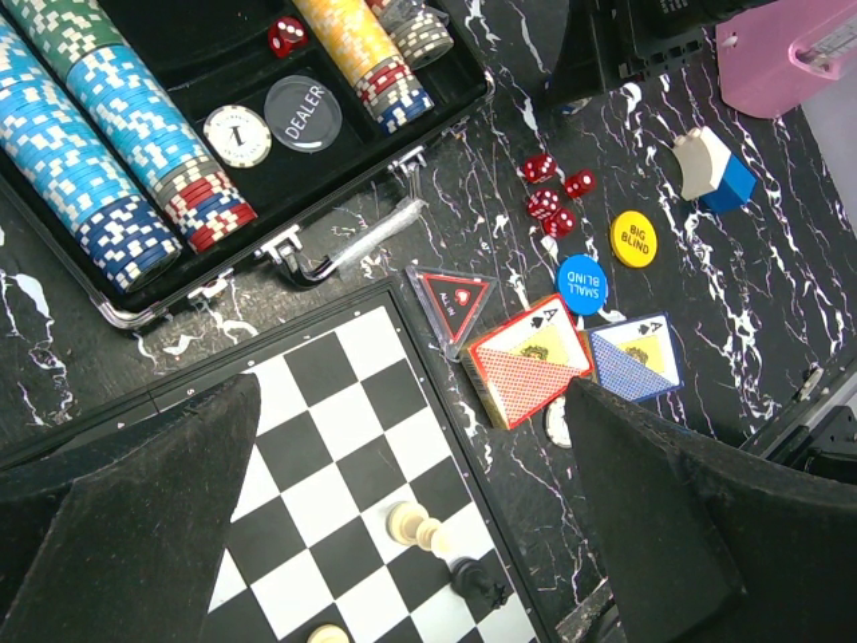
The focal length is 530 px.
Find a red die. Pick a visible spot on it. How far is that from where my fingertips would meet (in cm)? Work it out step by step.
Where the fingertips would meet: pixel (412, 390), depth ≈ 14.9 cm
Red die: pixel (540, 168), depth ≈ 40.8 cm
Forward = object depth - fingertip depth = 40.8 - 14.9 = 25.9 cm
Right of the fingertips ≈ 9.7 cm
Down from the fingertips ≈ -14.1 cm
Distance = sqrt(forward^2 + right^2 + down^2) = sqrt(25.9^2 + 9.7^2 + (-14.1)^2) = 31.0 cm
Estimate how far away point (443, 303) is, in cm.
36.8
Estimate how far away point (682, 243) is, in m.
0.490
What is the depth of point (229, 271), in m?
0.287
